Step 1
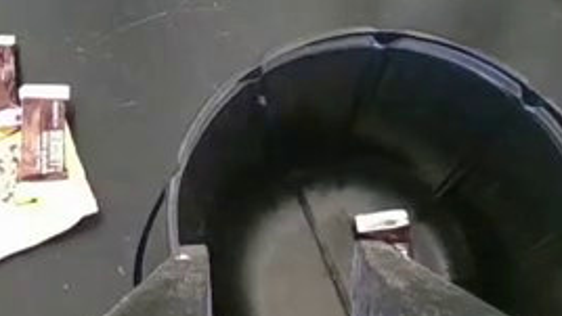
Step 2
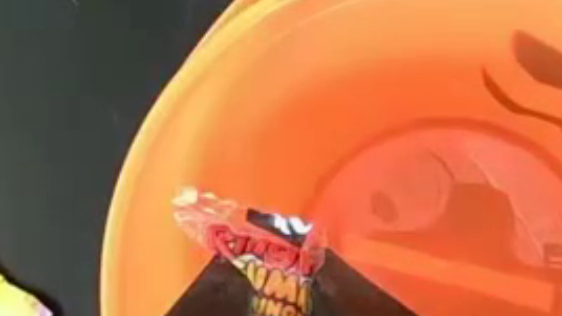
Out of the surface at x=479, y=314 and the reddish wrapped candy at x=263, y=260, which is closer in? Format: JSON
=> {"result": "reddish wrapped candy at x=263, y=260"}
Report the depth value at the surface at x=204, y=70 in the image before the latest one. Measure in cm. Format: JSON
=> {"result_cm": 44.8}
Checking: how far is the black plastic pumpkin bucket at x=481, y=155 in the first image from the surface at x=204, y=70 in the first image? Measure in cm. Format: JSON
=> {"result_cm": 18.5}
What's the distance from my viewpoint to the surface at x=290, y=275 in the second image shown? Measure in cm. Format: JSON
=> {"result_cm": 9.9}
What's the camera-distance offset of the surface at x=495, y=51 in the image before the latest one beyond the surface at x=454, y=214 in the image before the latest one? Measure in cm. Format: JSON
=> {"result_cm": 7.4}
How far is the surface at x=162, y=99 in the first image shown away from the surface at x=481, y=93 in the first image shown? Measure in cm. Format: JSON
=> {"result_cm": 20.1}
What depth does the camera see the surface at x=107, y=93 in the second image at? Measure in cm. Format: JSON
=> {"result_cm": 28.6}
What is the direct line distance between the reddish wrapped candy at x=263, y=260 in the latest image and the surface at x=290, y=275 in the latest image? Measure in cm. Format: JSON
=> {"result_cm": 0.4}
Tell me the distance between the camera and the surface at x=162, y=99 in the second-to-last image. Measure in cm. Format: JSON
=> {"result_cm": 43.6}
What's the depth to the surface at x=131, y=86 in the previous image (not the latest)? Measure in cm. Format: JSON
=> {"result_cm": 43.8}
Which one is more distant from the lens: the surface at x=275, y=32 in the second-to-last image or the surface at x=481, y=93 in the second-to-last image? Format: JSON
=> {"result": "surface at x=275, y=32 in the second-to-last image"}
